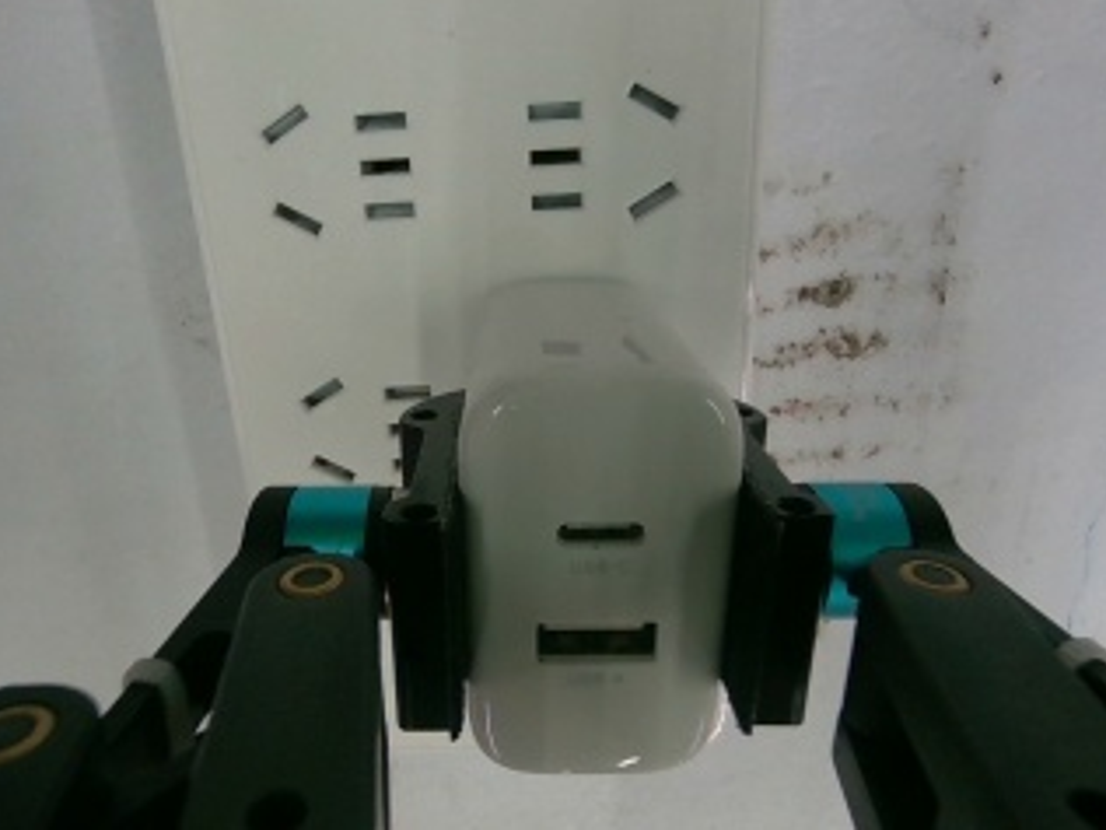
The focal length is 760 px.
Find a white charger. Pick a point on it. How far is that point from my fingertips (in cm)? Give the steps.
Where the fingertips would meet: pixel (556, 453), depth ≈ 11.2 cm
White charger: pixel (603, 432), depth ≈ 7.9 cm
Forward = object depth − fingertip depth = 7.9 − 11.2 = -3.3 cm
Right of the fingertips ≈ 0.2 cm
Down from the fingertips ≈ -0.4 cm
Total distance = √(forward² + right² + down²) = √((-3.3)² + 0.2² + (-0.4)²) = 3.3 cm
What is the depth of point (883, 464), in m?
0.157
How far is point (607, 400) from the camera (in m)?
0.077
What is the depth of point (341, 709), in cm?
5.5
